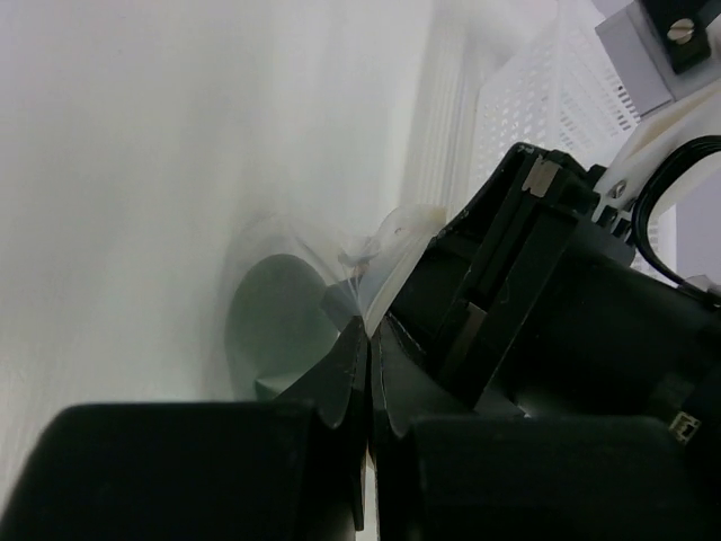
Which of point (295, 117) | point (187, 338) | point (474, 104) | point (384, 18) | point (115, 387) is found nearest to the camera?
point (115, 387)

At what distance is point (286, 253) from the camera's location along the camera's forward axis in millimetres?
276

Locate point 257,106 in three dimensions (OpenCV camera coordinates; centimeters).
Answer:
(-6.7, -10.2, 27.1)

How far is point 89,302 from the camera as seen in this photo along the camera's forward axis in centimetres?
20.5

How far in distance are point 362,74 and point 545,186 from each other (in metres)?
0.252

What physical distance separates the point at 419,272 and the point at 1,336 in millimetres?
177

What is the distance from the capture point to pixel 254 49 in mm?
272

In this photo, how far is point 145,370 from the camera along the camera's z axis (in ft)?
0.718

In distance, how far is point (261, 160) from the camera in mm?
270

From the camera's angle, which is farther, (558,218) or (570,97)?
(570,97)

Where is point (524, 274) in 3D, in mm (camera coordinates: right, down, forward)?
(42, 1, 117)

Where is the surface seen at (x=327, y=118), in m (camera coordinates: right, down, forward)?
(-0.027, -0.106, 0.305)

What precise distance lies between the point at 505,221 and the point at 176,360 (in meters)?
0.183

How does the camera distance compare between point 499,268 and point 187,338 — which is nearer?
point 499,268

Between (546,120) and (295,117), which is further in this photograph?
(546,120)

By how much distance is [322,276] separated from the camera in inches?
11.55

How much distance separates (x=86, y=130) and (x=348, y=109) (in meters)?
0.171

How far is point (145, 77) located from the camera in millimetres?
229

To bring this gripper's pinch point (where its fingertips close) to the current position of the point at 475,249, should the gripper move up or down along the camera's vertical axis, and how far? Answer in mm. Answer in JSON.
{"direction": "up", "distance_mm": 26}

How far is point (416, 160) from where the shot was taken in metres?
0.362

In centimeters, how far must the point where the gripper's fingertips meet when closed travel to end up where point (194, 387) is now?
13.2

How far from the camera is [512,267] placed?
0.120 meters

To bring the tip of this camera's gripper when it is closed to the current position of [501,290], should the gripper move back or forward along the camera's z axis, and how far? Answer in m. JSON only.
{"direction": "back", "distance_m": 0.029}

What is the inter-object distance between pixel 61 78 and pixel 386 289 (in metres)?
0.186

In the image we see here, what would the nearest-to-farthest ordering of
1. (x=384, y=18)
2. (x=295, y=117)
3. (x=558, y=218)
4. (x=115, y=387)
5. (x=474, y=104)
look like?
(x=558, y=218) → (x=115, y=387) → (x=295, y=117) → (x=384, y=18) → (x=474, y=104)

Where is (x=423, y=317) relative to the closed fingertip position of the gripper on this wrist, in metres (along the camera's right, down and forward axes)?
(0.019, -0.003, 0.004)

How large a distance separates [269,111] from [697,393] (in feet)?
0.845
